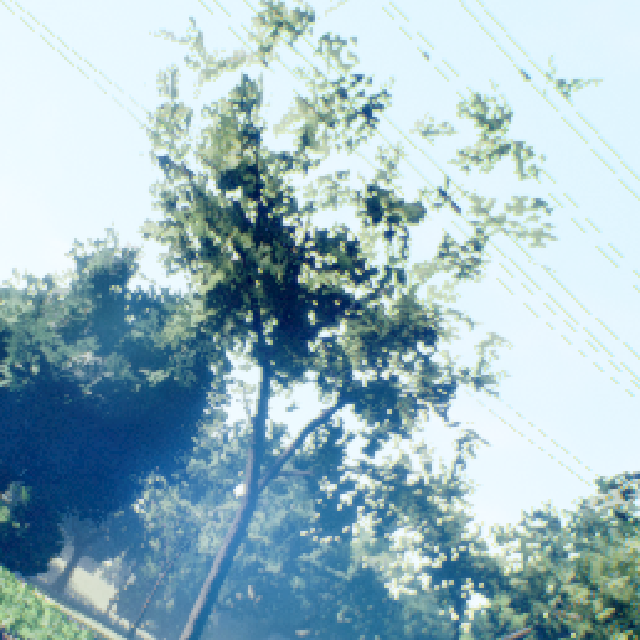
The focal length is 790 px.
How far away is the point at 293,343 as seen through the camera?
26326 millimetres

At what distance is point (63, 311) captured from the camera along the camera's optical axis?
48.9 m

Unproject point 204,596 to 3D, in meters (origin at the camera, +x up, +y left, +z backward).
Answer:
(-9.12, 3.84, -24.91)

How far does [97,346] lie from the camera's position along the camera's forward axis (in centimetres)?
4549

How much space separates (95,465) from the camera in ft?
146

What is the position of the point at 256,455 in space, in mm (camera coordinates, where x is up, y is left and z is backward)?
(-4735, 2312, -26952)

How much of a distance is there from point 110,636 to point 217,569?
4807 centimetres

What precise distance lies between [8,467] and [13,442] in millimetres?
4454

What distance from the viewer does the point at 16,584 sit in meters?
30.2

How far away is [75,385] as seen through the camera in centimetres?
4297

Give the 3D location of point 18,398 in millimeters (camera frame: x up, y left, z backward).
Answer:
(-4858, 18652, -46101)

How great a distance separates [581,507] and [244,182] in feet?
213

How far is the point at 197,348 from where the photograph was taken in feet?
155

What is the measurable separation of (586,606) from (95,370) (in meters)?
34.0

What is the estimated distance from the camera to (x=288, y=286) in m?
27.0

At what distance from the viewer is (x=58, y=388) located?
41334 millimetres
